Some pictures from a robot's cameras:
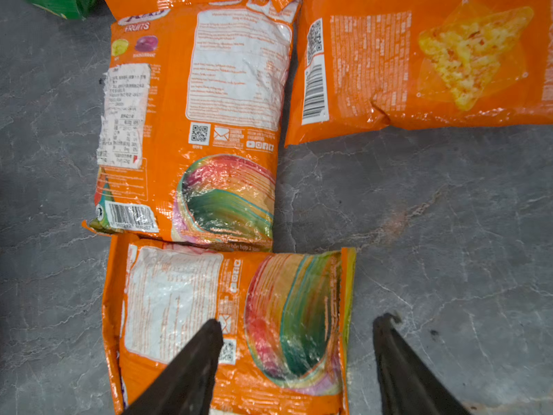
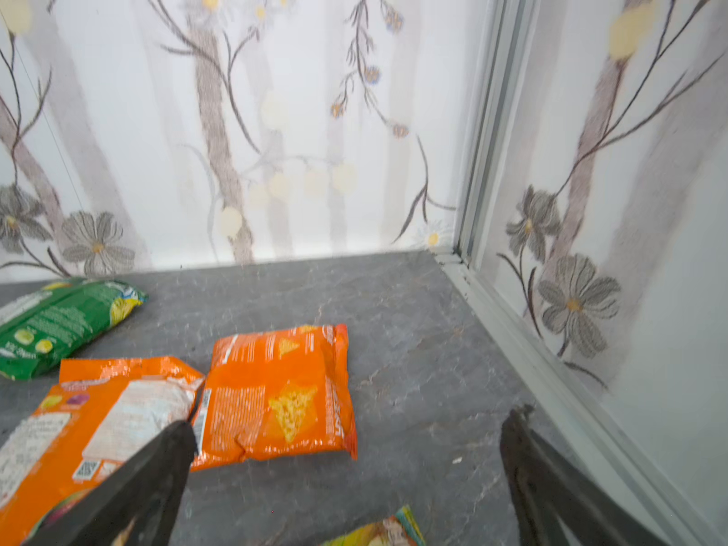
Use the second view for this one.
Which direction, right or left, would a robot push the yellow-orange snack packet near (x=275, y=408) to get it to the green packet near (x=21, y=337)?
left
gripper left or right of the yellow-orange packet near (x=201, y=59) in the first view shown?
right
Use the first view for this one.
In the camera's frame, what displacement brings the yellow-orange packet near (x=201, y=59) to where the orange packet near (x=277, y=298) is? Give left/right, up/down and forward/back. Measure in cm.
right by 4.5 centimeters, then down by 12.5 centimeters, then back by 1.3 centimeters
